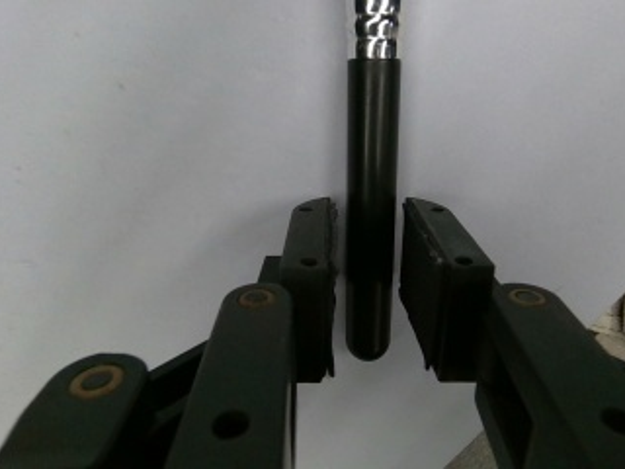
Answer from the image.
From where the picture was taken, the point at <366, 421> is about 12.5 cm away.
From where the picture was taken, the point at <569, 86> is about 9.9 cm away.
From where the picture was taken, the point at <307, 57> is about 9.8 cm away.
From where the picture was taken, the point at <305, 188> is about 10.6 cm away.
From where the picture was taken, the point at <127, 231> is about 10.9 cm away.
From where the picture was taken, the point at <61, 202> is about 10.6 cm away.
